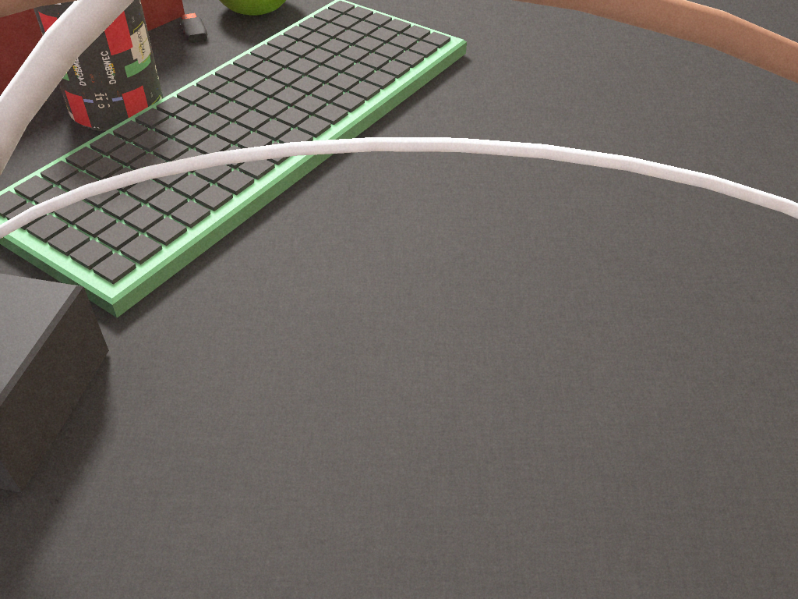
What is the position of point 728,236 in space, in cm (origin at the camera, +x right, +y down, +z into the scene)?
(20.0, -3.8, 46.5)

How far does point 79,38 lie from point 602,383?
0.912 feet

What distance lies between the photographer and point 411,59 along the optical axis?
577 millimetres

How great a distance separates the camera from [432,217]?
474 millimetres

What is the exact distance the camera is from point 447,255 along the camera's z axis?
17.70 inches

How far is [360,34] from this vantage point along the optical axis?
60.4 cm

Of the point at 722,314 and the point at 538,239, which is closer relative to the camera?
the point at 722,314

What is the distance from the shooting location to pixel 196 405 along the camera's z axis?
0.37 m

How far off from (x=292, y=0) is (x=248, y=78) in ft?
0.55

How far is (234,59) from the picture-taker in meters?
0.58

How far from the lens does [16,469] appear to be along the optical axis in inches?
12.94

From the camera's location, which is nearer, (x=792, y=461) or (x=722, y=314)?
(x=792, y=461)

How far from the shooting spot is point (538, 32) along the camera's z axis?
64.7 centimetres

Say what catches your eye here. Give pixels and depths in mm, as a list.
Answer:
- USB stick (193, 28): 626 mm

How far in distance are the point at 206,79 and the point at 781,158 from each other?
407 millimetres

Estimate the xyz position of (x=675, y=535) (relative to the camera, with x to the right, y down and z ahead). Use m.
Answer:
(0.118, 0.101, 0.327)

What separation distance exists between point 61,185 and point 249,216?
0.12 meters

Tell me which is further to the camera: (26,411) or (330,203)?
(330,203)
